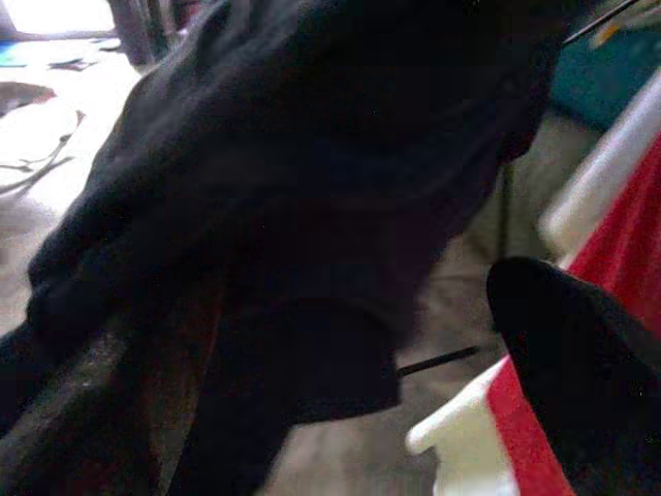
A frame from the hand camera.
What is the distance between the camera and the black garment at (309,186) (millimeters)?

approx. 76 mm

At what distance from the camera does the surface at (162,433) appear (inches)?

approx. 2.5 in

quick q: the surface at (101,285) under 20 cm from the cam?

yes

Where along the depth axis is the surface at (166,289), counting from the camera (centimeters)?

approx. 6.7 cm

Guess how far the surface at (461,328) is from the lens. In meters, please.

approx. 0.880 m

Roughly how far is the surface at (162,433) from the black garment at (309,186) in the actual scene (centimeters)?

approx. 4.6 cm

